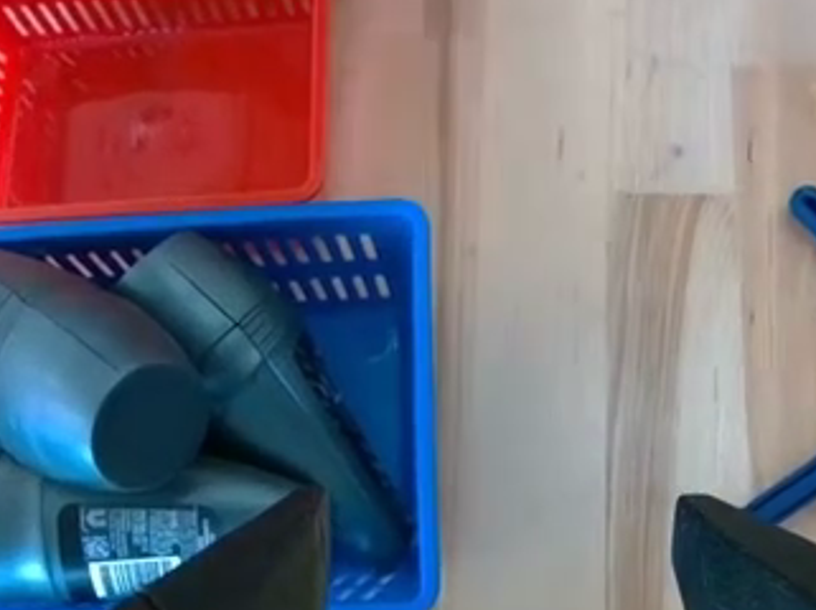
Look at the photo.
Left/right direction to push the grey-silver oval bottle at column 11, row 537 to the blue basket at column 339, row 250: right.
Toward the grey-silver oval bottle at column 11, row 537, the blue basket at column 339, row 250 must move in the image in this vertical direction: down.
